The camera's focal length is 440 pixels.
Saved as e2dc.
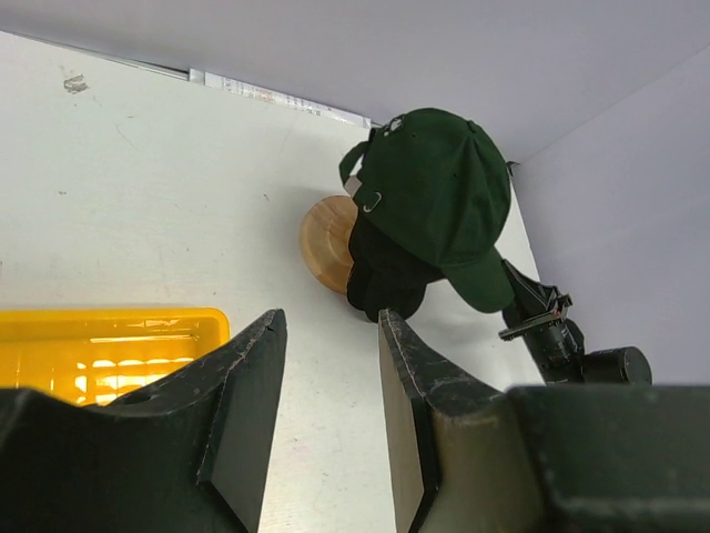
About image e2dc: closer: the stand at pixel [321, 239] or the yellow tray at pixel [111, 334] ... The yellow tray.
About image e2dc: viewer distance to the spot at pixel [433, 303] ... 0.718 m.
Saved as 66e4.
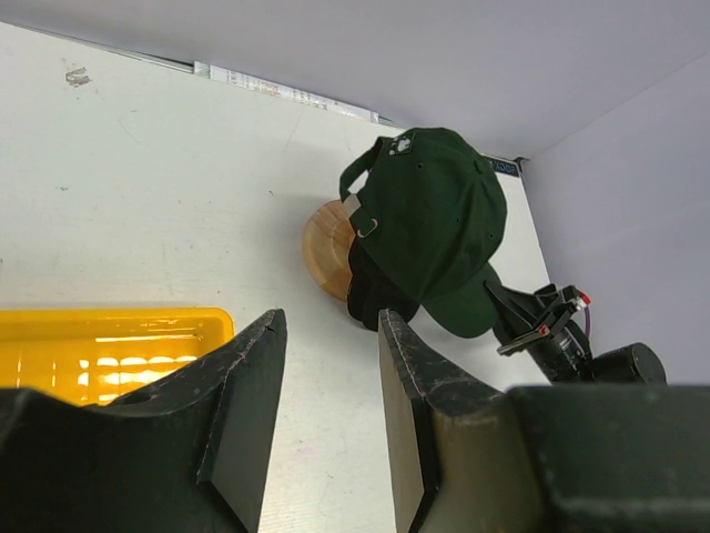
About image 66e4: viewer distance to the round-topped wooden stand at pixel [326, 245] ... 0.600 m.
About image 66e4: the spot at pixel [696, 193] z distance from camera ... 0.727 m.
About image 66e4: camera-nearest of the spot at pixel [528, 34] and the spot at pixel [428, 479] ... The spot at pixel [428, 479].
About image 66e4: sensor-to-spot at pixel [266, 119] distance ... 0.648 m.
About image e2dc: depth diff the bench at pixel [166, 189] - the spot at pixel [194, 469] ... 0.486 m.
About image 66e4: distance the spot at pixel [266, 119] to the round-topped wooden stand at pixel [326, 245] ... 0.218 m.
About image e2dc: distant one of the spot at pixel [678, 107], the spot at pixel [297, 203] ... The spot at pixel [678, 107].
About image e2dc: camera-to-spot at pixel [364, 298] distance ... 0.582 m.
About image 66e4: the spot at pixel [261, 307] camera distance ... 0.546 m.
